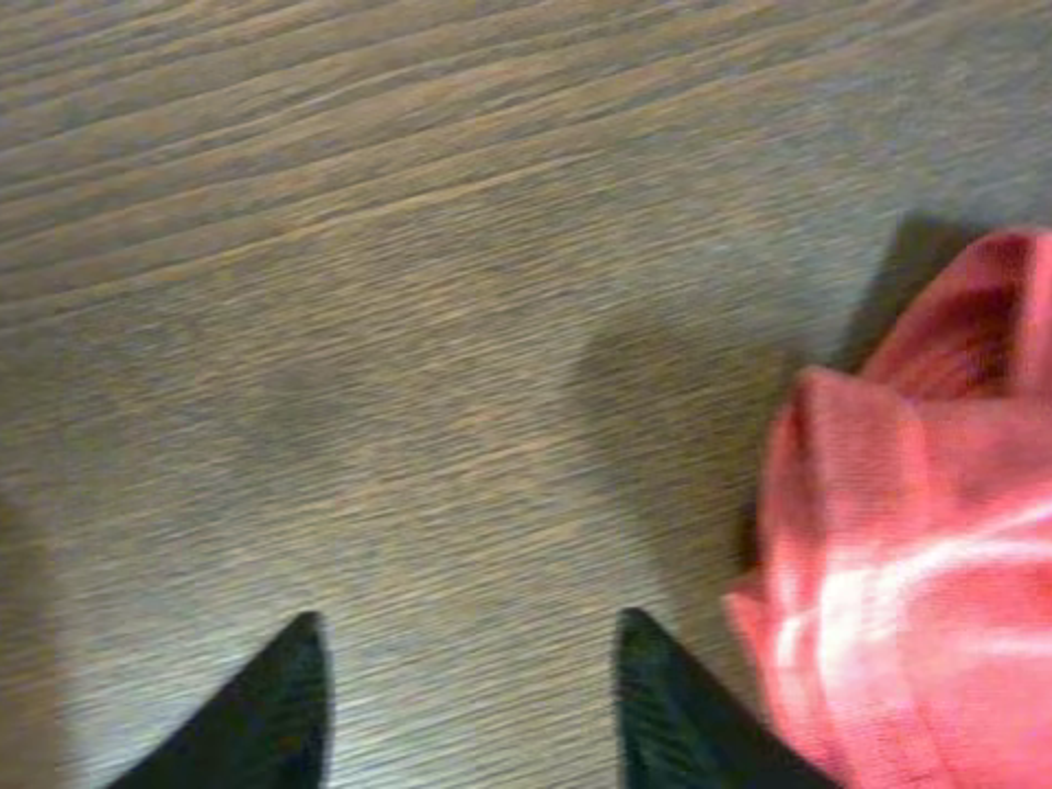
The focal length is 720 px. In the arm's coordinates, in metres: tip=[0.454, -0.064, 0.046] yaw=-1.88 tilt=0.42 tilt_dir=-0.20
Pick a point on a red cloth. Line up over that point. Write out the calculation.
Red cloth: pixel (954, 605)
Going straight down, the gripper lands at: (485, 549)
Offset right in the image: about 0.081 m
Offset up in the image: about -0.003 m
Image right, in the arm's axes = (cos(yaw), sin(yaw)) = (cos(-1.88), sin(-1.88)) = (-0.304, -0.953)
Image up, in the arm's axes = (-sin(yaw), cos(yaw)) = (0.953, -0.304)
Move = offset right * image right + offset up * image up = 0.081 * (-0.304, -0.953) + (-0.003) * (0.953, -0.304) = (-0.027, -0.076) m
Goal = tip + move = (0.454, -0.064) + (-0.027, -0.076) = (0.427, -0.140) m
Length of the move = sqrt((-0.027)^2 + (-0.076)^2) = 0.081 m
Lined up before the move (within 0.02 m)? 0.081 >= 0.02, so no
